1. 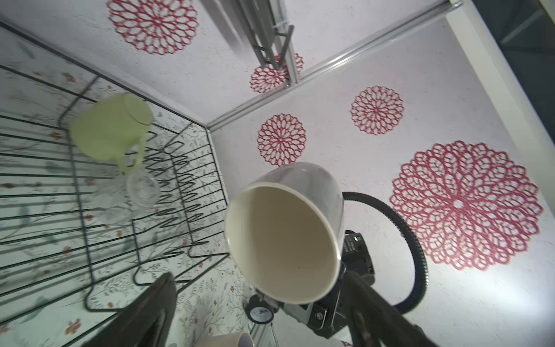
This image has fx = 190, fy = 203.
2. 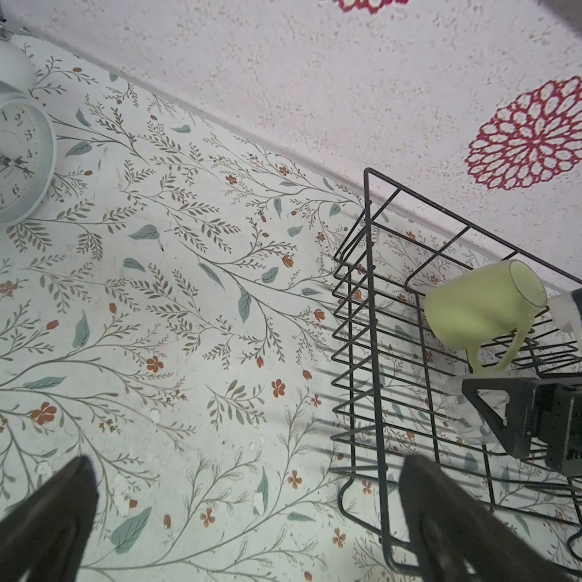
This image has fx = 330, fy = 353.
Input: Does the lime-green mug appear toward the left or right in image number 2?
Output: Right
